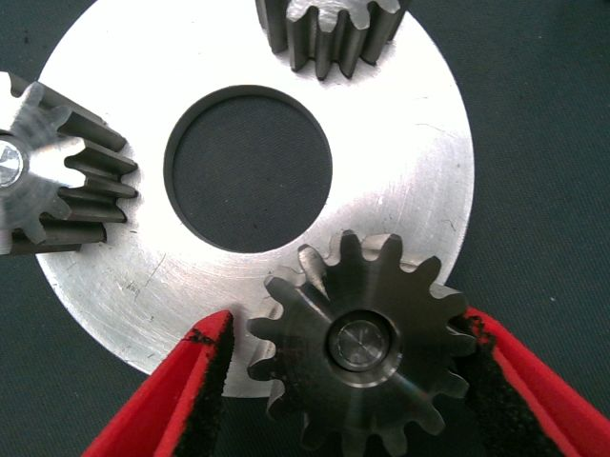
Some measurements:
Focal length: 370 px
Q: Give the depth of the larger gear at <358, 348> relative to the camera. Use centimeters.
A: 7.9 centimeters
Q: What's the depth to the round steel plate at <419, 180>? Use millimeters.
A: 112 millimeters
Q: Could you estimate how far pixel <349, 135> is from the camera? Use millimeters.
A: 112 millimeters
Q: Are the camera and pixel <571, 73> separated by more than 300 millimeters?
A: nope
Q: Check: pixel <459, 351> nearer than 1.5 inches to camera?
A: nope
